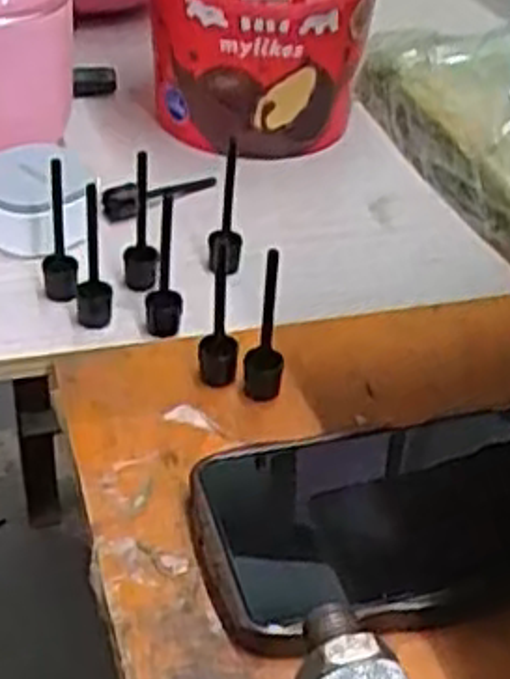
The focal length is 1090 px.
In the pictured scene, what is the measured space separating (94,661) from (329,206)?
72.3cm

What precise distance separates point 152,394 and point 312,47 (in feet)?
0.695

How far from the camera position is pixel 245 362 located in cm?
41.7

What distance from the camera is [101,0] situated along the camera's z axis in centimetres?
67.1

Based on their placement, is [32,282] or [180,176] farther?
[180,176]

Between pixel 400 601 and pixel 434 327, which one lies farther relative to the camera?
pixel 434 327

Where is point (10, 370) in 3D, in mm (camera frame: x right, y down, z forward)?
(-97, 12, 433)

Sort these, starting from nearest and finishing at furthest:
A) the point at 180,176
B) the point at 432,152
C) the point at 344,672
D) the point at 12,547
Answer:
1. the point at 344,672
2. the point at 432,152
3. the point at 180,176
4. the point at 12,547

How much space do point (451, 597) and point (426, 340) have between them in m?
0.133

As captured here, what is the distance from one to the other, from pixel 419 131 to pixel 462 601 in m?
0.146

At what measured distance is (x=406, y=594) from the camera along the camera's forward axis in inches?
13.14

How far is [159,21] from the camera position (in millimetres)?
549

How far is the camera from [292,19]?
0.518 meters

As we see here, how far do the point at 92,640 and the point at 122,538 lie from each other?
32.27 inches

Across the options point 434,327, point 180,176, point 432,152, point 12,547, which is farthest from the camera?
point 12,547

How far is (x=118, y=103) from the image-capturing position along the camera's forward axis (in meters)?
0.614

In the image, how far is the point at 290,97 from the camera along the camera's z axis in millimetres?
550

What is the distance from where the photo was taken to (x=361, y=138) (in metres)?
0.578

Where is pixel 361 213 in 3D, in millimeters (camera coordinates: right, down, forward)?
(52, -61, 533)

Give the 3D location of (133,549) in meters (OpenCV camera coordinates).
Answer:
(-0.040, 0.068, 0.355)

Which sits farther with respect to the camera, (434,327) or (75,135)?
(75,135)

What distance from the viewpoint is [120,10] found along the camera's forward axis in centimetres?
68.7

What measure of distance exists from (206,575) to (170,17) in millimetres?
305
